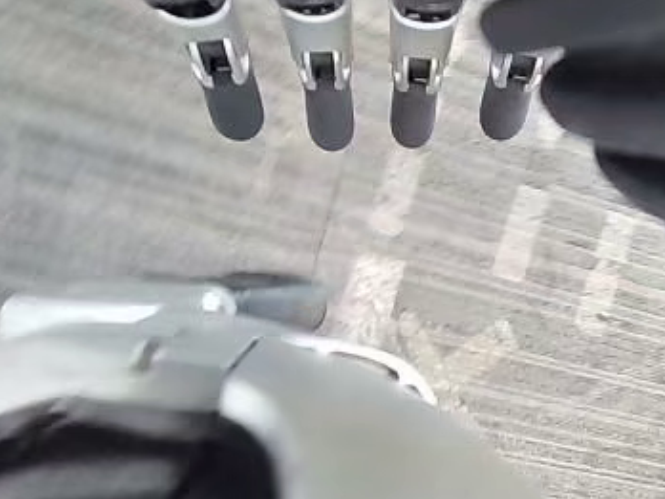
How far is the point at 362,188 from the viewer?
577 millimetres

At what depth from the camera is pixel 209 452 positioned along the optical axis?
10.3 cm

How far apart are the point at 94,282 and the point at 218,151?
0.544 ft

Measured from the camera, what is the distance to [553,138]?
22.00 inches

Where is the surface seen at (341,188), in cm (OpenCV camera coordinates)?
(0.9, -6.1, 57.8)

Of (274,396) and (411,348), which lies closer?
(274,396)

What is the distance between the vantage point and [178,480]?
9.9 cm

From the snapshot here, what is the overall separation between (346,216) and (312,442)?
19.15 inches

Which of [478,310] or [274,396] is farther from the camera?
[478,310]

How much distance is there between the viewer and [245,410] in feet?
0.359

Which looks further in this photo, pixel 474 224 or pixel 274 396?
pixel 474 224

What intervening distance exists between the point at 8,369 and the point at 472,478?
110 mm

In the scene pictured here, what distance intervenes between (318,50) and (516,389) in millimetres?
540

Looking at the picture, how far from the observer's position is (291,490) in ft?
0.304

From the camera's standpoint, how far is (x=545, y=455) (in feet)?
2.023

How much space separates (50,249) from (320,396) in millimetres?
545

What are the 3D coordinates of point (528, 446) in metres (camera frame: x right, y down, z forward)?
(0.211, 0.213, 0.615)

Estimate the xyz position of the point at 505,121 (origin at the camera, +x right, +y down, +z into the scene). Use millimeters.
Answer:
(51, -38, 163)

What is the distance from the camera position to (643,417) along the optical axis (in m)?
0.604

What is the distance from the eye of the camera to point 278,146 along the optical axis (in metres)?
0.572

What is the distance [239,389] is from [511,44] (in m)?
0.081
